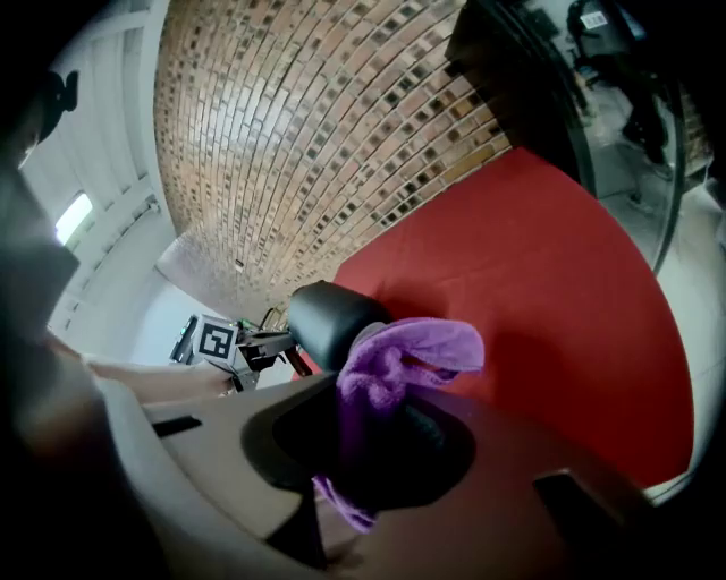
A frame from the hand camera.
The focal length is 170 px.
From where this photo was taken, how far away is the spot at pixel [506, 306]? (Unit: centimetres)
About 16.9 centimetres.

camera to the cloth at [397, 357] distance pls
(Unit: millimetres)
Estimated at 99 millimetres.

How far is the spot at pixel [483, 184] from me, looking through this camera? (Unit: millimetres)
Depth: 308 millimetres.

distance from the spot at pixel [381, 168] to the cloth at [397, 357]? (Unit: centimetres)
Somewhere around 76.4 centimetres.

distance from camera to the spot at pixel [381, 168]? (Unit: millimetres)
631 millimetres, roughly.

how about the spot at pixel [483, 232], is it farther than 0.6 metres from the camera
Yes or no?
no

